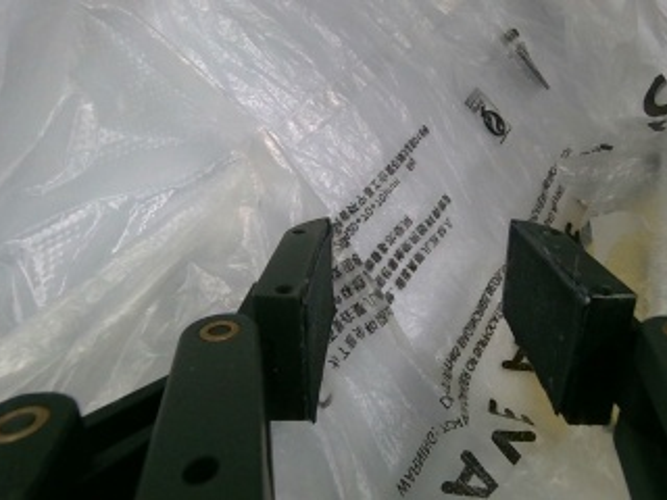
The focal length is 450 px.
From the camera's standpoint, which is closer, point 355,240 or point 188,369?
point 188,369

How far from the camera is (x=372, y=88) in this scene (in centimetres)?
14.9

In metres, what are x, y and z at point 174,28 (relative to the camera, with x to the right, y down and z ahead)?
(-0.043, -0.060, 0.126)

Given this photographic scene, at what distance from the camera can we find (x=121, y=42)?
4.67 inches

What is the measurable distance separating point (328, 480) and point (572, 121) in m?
0.177

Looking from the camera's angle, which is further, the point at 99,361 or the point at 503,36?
the point at 503,36

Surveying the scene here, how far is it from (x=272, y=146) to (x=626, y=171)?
146mm

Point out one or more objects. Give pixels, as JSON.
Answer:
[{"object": "clear plastic bag", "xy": [192, 157]}]

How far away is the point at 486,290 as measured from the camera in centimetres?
14.6

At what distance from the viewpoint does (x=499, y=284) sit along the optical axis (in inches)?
5.85

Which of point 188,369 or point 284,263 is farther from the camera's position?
point 284,263

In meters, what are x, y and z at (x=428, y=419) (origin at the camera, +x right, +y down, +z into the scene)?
(0.026, 0.046, 0.122)

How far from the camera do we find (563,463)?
0.407 feet

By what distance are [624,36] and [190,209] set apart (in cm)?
21.0

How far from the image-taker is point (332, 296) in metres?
0.100

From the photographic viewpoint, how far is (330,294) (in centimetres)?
9.8

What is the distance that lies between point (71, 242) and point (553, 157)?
0.171 meters

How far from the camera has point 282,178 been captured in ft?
0.413
